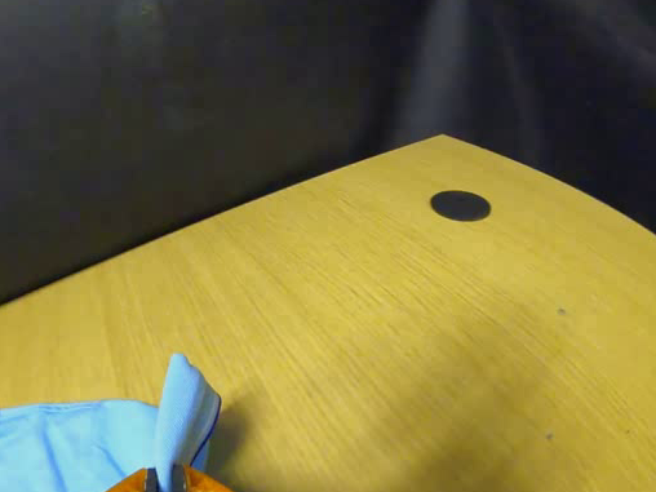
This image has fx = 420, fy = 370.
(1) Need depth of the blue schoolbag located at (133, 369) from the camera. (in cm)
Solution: No blue schoolbag visible.
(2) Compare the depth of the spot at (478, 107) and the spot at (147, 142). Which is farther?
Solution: The spot at (478, 107).
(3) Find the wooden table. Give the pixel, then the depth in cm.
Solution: (434, 362), 21.3 centimeters
